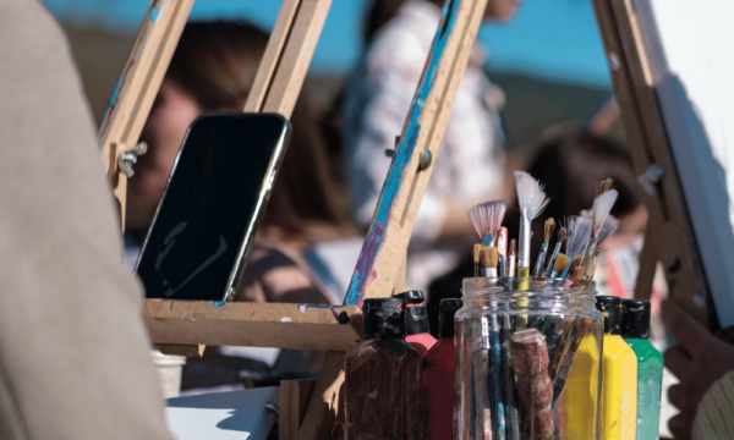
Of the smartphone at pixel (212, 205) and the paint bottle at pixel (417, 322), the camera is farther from the smartphone.
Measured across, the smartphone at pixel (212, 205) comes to 3.1 inches.
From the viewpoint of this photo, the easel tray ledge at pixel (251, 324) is 28.9 inches away.
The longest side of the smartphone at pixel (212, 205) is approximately 6.4 inches.
